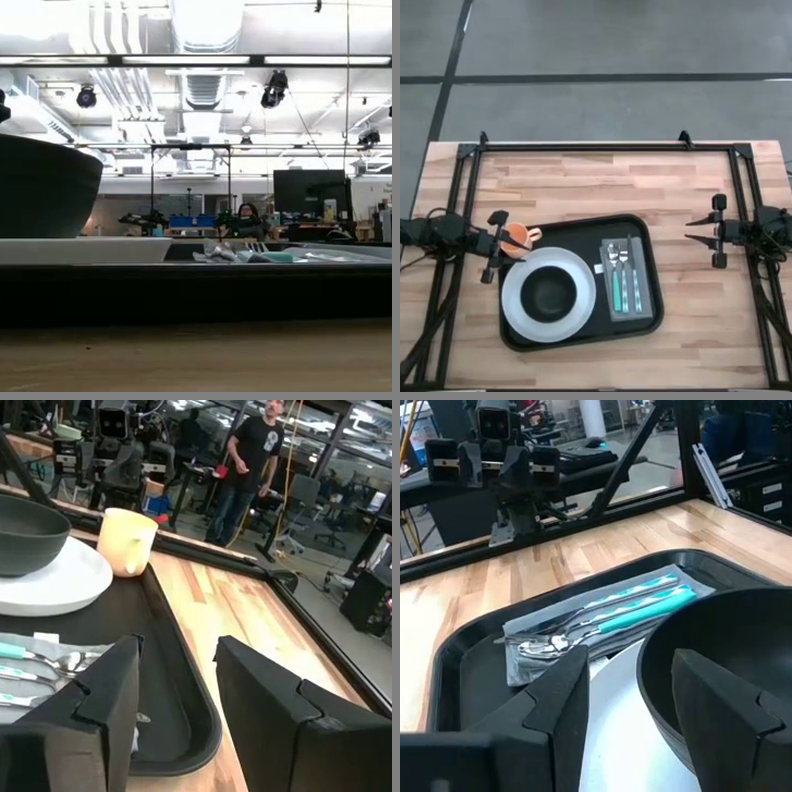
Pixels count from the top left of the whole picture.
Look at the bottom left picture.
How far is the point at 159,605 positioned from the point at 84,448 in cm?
26.2

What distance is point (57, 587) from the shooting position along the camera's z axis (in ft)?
1.457

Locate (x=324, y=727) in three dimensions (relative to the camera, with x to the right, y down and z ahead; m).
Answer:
(0.020, 0.021, 0.059)

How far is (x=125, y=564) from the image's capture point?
1.748 feet

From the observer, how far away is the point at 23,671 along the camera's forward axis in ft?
0.939

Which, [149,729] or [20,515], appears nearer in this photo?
[149,729]

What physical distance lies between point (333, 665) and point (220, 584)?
0.247 m

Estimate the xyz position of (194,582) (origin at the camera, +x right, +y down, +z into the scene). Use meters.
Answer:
(-0.005, -0.025, 0.665)

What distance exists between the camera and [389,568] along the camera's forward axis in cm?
357.7

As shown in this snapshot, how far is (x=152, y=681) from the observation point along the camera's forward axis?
0.363m

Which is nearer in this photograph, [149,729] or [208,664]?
[149,729]

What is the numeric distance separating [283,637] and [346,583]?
3.858 meters

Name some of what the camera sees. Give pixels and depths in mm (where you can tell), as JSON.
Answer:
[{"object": "person", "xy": [254, 454]}, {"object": "cream cup", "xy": [126, 539], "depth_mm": 519}]

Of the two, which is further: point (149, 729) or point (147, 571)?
point (147, 571)

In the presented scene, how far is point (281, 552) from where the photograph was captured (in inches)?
185.88

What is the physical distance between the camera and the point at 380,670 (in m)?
2.751

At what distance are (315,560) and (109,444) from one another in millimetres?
4598

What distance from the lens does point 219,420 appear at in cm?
411.1
